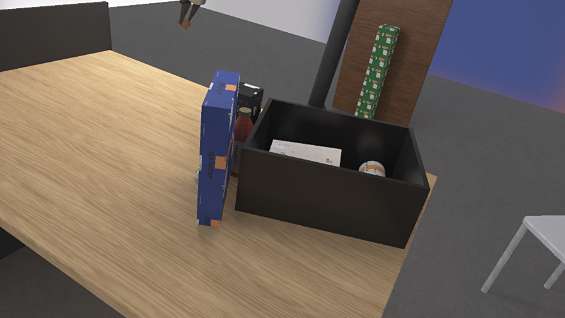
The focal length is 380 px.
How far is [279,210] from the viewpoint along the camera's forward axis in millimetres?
872

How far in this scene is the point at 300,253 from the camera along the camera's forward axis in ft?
2.645

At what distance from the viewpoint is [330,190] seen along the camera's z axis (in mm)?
822

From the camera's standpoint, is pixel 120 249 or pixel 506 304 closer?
pixel 120 249

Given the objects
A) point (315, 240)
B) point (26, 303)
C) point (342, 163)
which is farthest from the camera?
point (26, 303)

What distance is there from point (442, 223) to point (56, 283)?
2022 millimetres

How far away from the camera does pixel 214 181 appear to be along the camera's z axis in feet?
2.536

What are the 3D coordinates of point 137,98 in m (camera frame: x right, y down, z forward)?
(-0.503, -0.211, 1.318)

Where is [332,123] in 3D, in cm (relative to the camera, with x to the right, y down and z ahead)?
(13.7, -9.9, 105.7)

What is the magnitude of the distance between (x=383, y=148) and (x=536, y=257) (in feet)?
5.531

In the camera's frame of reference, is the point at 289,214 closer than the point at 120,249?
No

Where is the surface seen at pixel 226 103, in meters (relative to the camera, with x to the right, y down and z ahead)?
(-0.104, -0.102, 0.707)

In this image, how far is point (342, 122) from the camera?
105.0 centimetres

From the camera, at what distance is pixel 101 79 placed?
4.615 ft

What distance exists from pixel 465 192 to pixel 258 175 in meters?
2.229

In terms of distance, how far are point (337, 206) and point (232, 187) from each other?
279 millimetres

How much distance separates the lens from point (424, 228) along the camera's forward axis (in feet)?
7.283

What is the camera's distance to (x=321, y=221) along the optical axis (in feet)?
2.847

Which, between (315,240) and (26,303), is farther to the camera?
(26,303)

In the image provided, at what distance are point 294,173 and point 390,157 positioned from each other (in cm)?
38.6

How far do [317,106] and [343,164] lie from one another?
191 mm

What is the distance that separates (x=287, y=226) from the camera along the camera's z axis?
872 millimetres

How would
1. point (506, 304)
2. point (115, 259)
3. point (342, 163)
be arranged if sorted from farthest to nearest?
point (506, 304) > point (342, 163) > point (115, 259)
